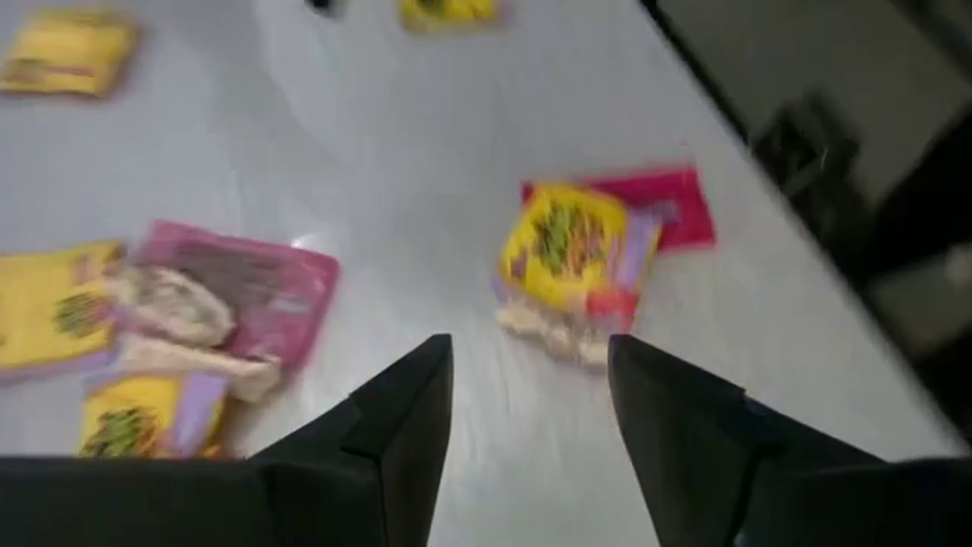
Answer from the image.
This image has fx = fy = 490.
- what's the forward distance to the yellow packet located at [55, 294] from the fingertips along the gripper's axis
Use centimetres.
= 14.1
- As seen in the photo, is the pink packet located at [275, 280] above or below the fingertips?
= Above
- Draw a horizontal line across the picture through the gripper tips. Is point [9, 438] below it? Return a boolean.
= True
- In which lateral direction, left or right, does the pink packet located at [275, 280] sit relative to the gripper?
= left
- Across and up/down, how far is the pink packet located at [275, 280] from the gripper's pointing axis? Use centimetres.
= left by 12.8, down by 3.7
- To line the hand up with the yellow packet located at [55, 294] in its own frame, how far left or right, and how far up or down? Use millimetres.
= left by 240, down by 40
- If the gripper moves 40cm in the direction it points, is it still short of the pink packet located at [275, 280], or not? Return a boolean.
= False
